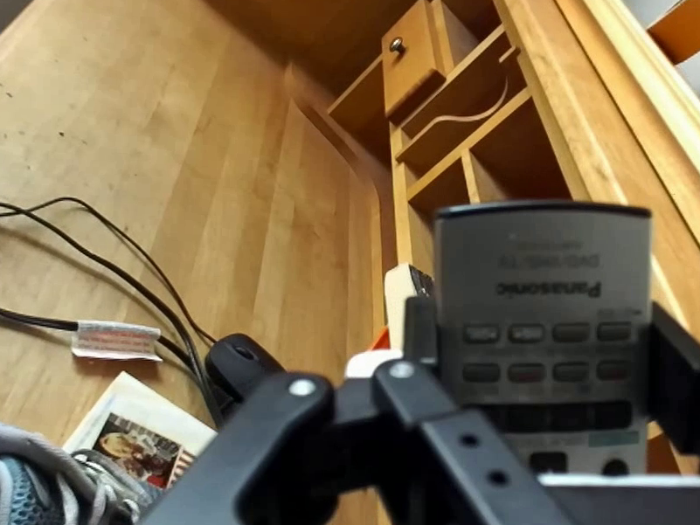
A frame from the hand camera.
How much is the distance from point (254, 400) to the remote at (543, 286)?
a) 0.150 m b) 0.100 m c) 0.067 m d) 0.045 m
Answer: c) 0.067 m
What's the distance to the remote at (543, 286) from the camera position?
a) 0.277 m b) 0.139 m
Answer: b) 0.139 m
What is the Euclidean distance between point (236, 398) and point (573, 445)?
a) 0.435 m b) 0.229 m c) 0.120 m d) 0.063 m
Answer: a) 0.435 m
Estimate how far from the lens point (573, 445) is.
a) 0.068 m b) 0.141 m c) 0.033 m
Answer: b) 0.141 m
Which of point (254, 400) or point (95, 356) is the shorter distance from the camera?
a) point (254, 400) b) point (95, 356)
Answer: a) point (254, 400)
Compute the depth of point (428, 31) in camera coordinates.
a) 1.309 m b) 0.771 m
Answer: b) 0.771 m
Guess how far point (236, 398) is from the lens.
a) 0.079 m b) 0.150 m c) 0.286 m d) 0.545 m
Answer: d) 0.545 m
